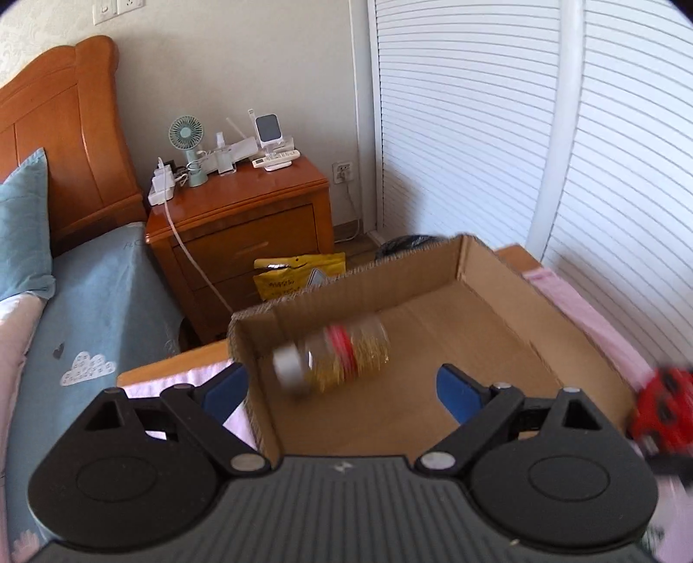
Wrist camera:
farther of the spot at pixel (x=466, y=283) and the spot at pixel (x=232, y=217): spot at pixel (x=232, y=217)
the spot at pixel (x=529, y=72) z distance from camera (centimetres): 42.7
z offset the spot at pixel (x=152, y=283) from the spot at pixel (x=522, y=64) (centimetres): 23.9
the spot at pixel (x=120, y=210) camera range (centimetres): 72.2
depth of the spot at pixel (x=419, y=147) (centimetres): 89.7
